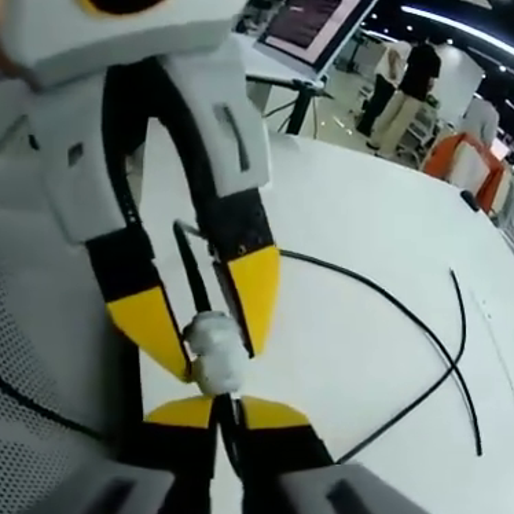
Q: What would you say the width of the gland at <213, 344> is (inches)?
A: About 0.8in, judging by the image.
